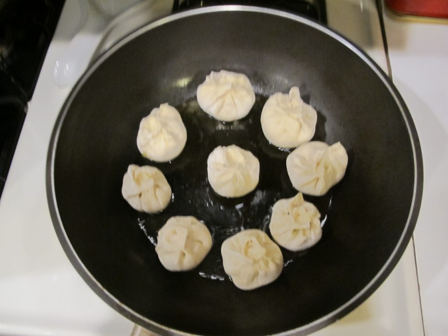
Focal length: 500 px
Input: How broad is the dumpling at (x=316, y=166)? Tell me briefly.
Output: Maybe 5.0 cm.
